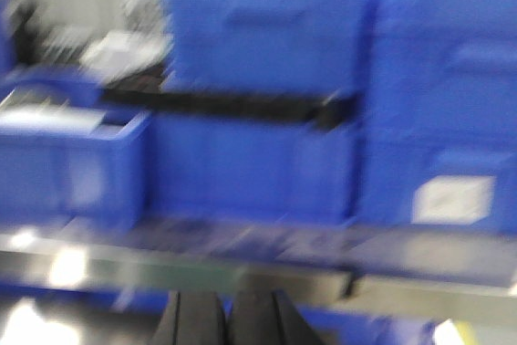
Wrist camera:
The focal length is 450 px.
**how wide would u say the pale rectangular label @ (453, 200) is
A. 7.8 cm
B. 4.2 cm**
A.

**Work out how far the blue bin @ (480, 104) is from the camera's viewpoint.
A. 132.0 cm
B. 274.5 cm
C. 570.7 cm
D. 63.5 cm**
D.

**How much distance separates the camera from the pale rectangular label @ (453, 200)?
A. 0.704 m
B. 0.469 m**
A.

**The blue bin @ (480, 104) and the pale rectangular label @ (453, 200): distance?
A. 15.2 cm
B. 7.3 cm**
A.

